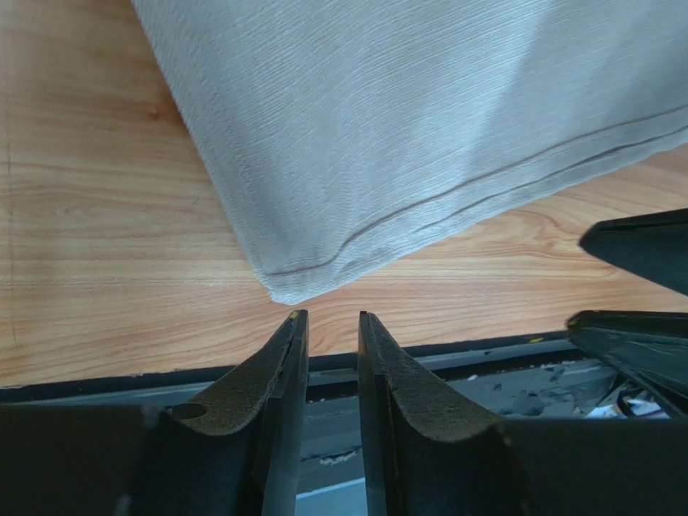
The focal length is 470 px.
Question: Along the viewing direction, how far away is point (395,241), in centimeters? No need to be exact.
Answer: It's roughly 18 cm from the lens.

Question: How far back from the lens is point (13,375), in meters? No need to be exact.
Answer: About 0.16 m.

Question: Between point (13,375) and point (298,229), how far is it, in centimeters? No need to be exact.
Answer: About 11 cm apart.

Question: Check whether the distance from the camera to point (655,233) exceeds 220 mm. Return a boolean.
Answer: false

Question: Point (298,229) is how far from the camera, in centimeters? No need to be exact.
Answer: Its depth is about 16 cm.

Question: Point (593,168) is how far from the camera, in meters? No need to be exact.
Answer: 0.20 m.

